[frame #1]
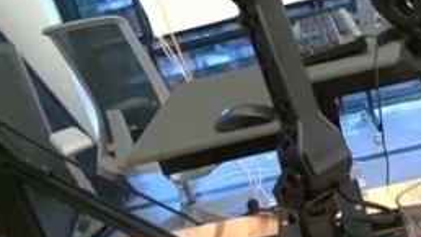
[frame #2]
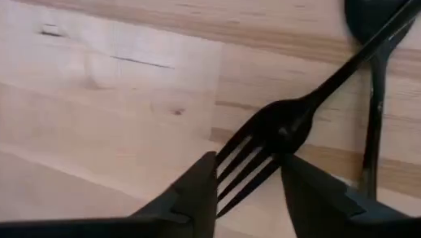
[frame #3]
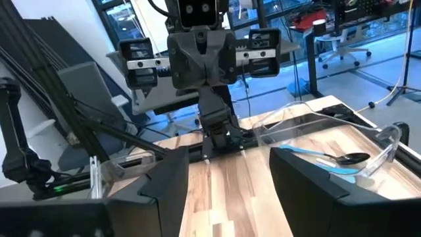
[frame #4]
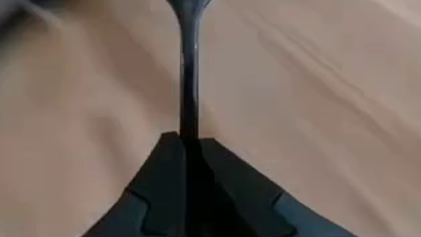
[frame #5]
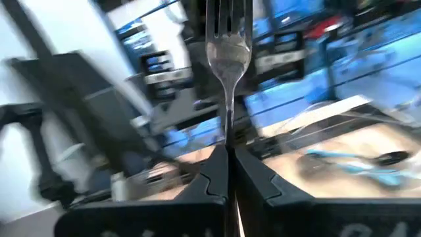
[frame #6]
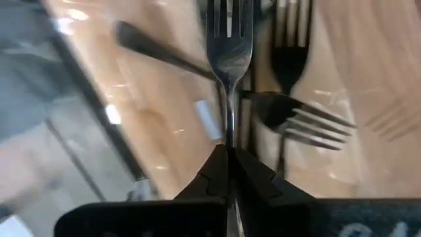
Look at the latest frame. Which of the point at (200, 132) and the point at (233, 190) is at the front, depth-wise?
the point at (233, 190)

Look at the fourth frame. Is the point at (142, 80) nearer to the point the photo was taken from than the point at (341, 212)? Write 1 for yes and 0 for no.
0

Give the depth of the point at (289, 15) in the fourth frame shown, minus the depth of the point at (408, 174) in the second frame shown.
210 millimeters

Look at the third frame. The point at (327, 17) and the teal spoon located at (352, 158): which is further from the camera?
the point at (327, 17)

